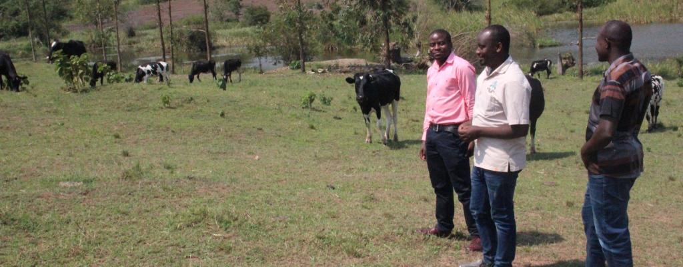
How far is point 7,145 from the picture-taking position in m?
10.9

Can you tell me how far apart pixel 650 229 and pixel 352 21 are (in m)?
28.0

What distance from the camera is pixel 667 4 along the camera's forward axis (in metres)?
55.2

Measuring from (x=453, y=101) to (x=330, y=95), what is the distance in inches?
555

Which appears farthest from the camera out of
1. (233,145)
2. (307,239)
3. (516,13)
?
(516,13)

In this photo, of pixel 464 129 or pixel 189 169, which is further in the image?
pixel 189 169

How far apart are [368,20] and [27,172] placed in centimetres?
2570

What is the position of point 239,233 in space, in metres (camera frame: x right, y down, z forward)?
(-1.00, 0.97, 6.36)

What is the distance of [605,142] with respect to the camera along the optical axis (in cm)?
429

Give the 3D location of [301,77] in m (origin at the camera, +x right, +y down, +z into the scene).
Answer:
(-1.66, -2.33, 27.22)

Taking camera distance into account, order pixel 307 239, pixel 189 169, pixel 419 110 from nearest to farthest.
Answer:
1. pixel 307 239
2. pixel 189 169
3. pixel 419 110

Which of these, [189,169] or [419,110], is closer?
[189,169]

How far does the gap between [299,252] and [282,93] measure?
44.0 ft

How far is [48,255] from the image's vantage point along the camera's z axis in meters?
5.66

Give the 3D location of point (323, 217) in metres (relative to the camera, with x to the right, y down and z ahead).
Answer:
(-0.20, 0.91, 7.06)

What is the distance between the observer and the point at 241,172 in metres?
9.59

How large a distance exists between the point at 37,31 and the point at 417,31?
32.7m

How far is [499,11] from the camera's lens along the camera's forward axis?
53344 mm

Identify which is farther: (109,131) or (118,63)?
(118,63)

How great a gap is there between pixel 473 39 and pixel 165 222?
28.4m

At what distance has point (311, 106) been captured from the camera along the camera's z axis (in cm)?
1708

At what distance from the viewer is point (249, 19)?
72.6 m

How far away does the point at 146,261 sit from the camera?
5.64 metres
